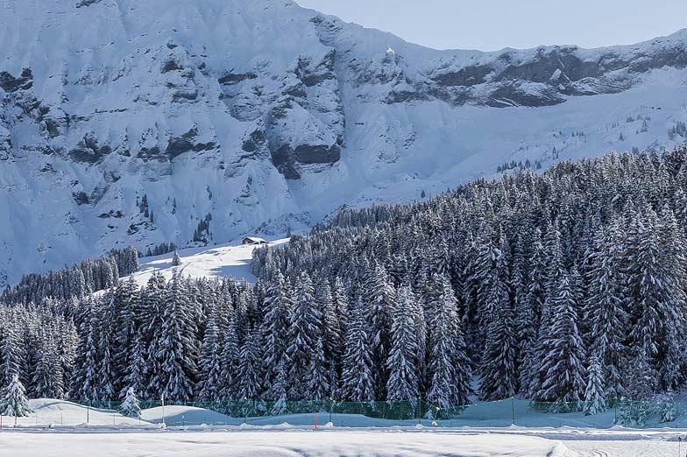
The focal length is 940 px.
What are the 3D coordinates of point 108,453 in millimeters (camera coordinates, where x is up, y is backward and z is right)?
(-10880, -45252, -11195)

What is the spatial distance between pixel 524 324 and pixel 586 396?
1291cm

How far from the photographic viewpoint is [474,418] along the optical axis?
65523mm

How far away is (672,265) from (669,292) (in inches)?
127

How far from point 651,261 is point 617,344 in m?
7.52

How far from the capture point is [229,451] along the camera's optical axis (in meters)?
43.1

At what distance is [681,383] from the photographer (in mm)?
69204

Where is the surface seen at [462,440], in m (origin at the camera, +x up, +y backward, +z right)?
(-9.75, -42.10, 5.45)

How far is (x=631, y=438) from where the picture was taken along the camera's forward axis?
3937 cm

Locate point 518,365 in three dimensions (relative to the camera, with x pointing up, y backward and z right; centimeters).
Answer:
(-1162, -7763, 1477)

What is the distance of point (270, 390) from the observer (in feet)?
260

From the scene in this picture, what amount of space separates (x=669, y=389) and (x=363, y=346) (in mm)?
24398

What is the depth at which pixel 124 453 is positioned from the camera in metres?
44.9

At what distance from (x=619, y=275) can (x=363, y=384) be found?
2213 centimetres

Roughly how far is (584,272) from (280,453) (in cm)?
4244

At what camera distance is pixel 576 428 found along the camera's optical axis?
45.6 meters

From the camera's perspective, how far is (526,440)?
40.1 meters

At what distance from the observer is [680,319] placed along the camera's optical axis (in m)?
70.0
